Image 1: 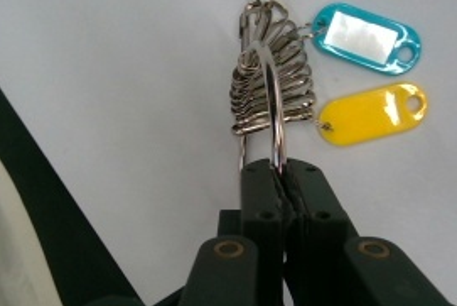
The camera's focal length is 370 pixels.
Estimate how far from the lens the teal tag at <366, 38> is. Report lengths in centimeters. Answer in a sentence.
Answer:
In this image, the depth of the teal tag at <366, 38> is roughly 16.0 cm.
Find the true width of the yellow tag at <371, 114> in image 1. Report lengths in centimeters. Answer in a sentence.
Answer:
The true width of the yellow tag at <371, 114> in image 1 is 2.2 cm.
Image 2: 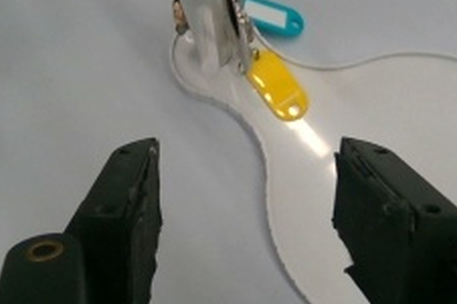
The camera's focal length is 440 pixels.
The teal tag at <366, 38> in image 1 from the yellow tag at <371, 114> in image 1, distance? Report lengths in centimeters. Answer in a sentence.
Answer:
As the crow flies, the teal tag at <366, 38> in image 1 to the yellow tag at <371, 114> in image 1 is 3.3 cm.
